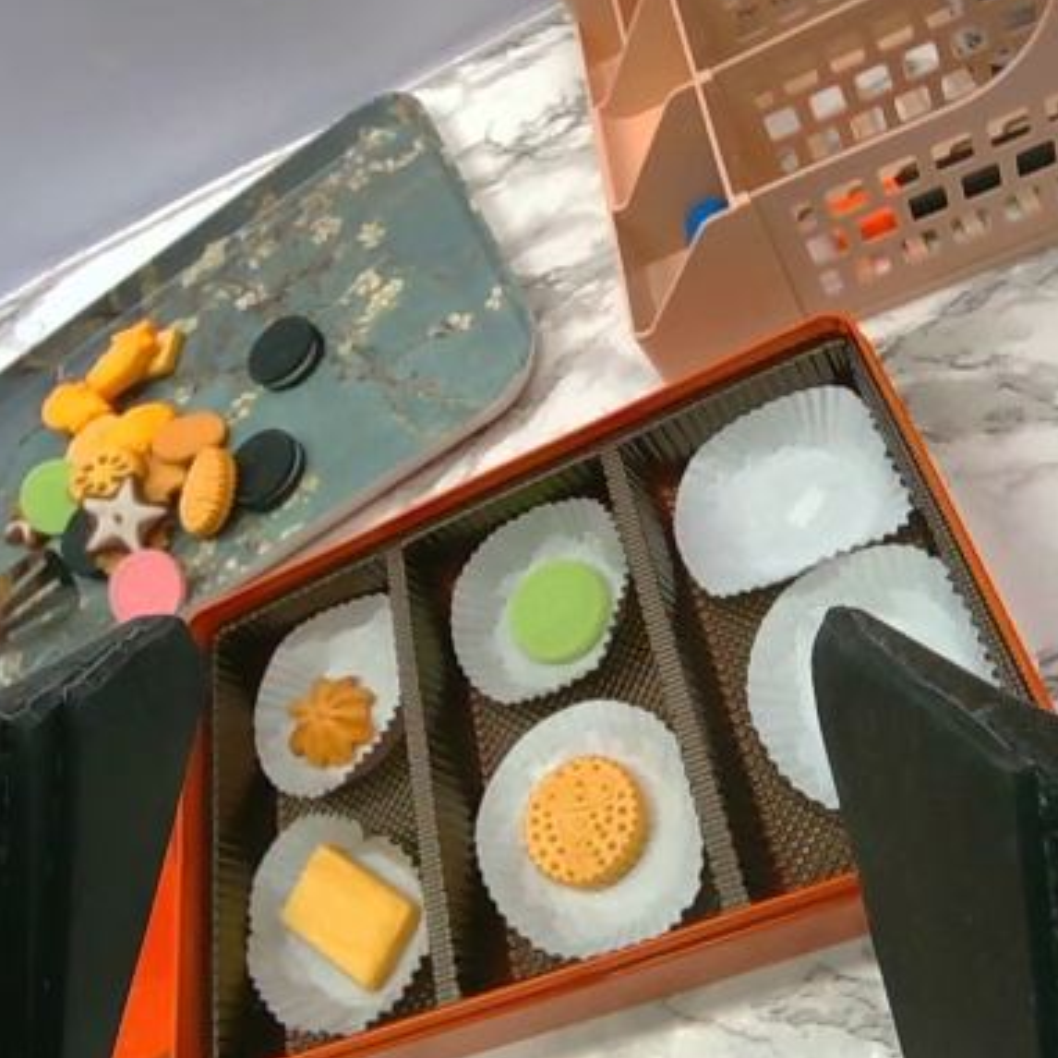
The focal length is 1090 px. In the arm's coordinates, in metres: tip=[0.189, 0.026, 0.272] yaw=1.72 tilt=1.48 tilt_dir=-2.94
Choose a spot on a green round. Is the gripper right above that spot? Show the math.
Green round: pixel (563, 596)
Spot straight below the gripper: (906, 968)
Error right in the picture ≈ -0.109 m
Error up in the picture ≈ 0.154 m
Picture right, in the arm's axes = (cos(yaw), sin(yaw)) = (cos(1.72), sin(1.72)) = (-0.149, 0.989)
Picture up, in the arm's axes = (-sin(yaw), cos(yaw)) = (-0.989, -0.149)
Move = error right × picture right + error up × picture up = -0.109 × (-0.149, 0.989) + 0.154 × (-0.989, -0.149) = (-0.136, -0.131) m
New position = tip + move = (0.189, 0.026) + (-0.136, -0.131) = (0.053, -0.105) m
Length of the move = √((-0.136)² + (-0.131)²) = 0.189 m
Lined up (within 0.02 m)? 0.189 ≥ 0.02, so no
